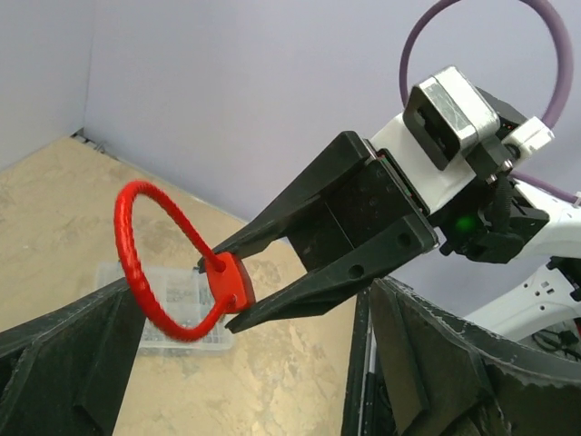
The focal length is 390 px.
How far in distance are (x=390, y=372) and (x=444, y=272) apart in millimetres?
801

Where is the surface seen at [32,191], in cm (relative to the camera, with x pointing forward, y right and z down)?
(67.2, -45.8, -4.8)

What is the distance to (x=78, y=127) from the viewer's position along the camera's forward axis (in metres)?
0.857

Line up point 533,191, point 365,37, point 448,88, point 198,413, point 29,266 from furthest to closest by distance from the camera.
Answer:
point 365,37 > point 29,266 > point 198,413 > point 533,191 > point 448,88

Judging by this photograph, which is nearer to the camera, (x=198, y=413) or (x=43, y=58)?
(x=198, y=413)

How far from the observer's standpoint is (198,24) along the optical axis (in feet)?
2.263

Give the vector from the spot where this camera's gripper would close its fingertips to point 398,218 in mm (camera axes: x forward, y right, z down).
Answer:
(84, 76, -25)

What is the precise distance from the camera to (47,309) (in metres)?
0.536

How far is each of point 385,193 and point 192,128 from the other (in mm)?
652

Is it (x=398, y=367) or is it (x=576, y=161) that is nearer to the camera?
(x=398, y=367)

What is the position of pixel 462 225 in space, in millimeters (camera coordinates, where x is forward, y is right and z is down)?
(321, 140, 6)

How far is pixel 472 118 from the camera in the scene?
0.623ft

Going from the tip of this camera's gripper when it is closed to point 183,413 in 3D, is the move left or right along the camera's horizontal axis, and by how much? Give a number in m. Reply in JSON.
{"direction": "left", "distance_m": 0.130}

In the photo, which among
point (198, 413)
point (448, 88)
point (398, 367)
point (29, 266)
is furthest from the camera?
point (29, 266)

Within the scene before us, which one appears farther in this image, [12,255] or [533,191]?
[12,255]

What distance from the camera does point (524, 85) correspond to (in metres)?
0.616

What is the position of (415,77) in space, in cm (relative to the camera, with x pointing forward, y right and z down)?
(65.0, 20.6, -23.2)

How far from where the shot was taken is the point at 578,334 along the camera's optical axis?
1045 mm

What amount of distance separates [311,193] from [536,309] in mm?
410

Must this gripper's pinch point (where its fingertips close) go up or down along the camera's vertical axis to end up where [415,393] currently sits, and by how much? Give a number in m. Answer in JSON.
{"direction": "down", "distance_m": 0.020}

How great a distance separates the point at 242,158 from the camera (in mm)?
814

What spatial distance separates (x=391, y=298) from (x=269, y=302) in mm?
114

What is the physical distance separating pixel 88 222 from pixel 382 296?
2.178 feet

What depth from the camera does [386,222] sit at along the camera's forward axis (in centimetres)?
23.6

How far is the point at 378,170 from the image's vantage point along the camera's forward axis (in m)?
0.232

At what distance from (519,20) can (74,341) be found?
69.3 centimetres

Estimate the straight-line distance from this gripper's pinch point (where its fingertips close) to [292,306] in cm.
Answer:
9.9
